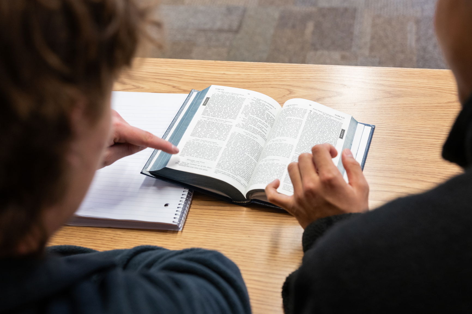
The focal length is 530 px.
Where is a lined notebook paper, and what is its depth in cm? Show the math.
Location: (127, 180)
Edges: (125, 227), (154, 93)
Size in the image = √((154 - 125)² + (227 - 93)²) = 137 px
Real size ≈ 19.5 cm
Depth = focal length × real size / size in the image = 530 × 19.5 / 137 = 75.4 cm
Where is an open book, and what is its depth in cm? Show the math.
Location: (249, 142)
Edges: (151, 155), (374, 126)
Size in the image = √((374 - 151)² + (155 - 126)²) = 225 px
Real size ≈ 32.6 cm
Depth = focal length × real size / size in the image = 530 × 32.6 / 225 = 76.8 cm
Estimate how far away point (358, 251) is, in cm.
49.3
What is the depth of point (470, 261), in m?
0.47
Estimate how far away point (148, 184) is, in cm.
76.6
